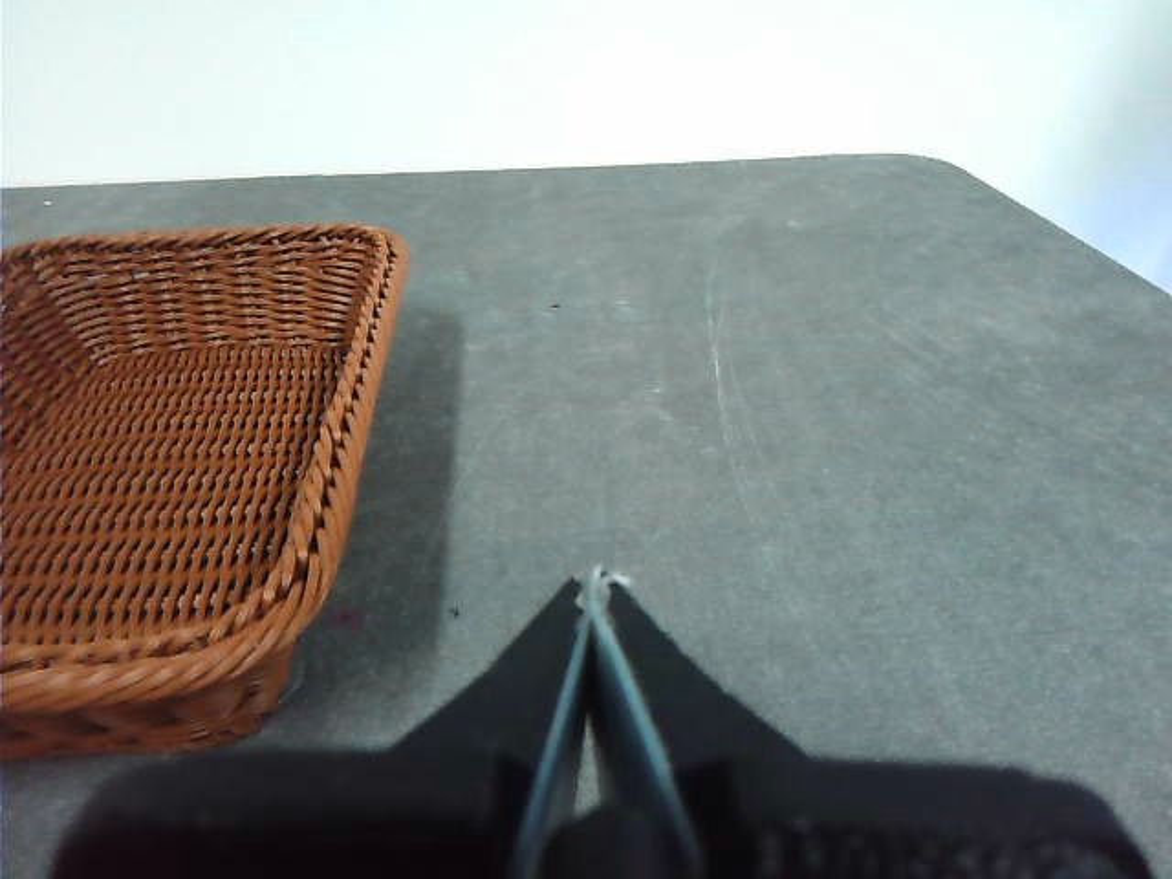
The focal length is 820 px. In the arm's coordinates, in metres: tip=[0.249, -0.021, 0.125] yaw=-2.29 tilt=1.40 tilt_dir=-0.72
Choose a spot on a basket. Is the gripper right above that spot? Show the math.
Basket: at (193, 374)
Where the gripper would land: below the picture
Offset right in the picture ≈ -0.188 m
Offset up in the picture ≈ 0.245 m
Picture right, in the arm's axes = (cos(yaw), sin(yaw)) = (cos(-2.29), sin(-2.29)) = (-0.659, -0.752)
Picture up, in the arm's axes = (-sin(yaw), cos(yaw)) = (0.752, -0.659)
Move = offset right × picture right + offset up × picture up = -0.188 × (-0.659, -0.752) + 0.245 × (0.752, -0.659) = (0.308, -0.020) m
Target = tip + move = (0.249, -0.021) + (0.308, -0.020) = (0.557, -0.041) m
Length of the move = √(0.308² + (-0.020)²) = 0.309 m
Lined up (within 0.02 m)? 0.309 ≥ 0.02, so no
